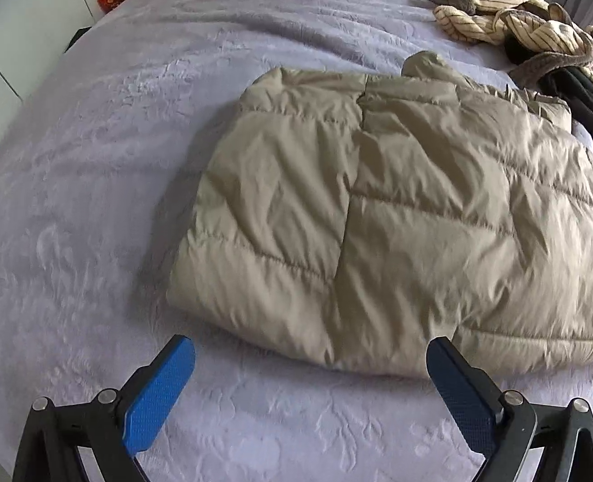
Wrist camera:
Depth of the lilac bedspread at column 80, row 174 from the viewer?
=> 10.2 inches
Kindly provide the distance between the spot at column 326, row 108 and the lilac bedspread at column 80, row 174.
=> 11.7 inches
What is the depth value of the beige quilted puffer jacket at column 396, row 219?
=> 6.4 inches
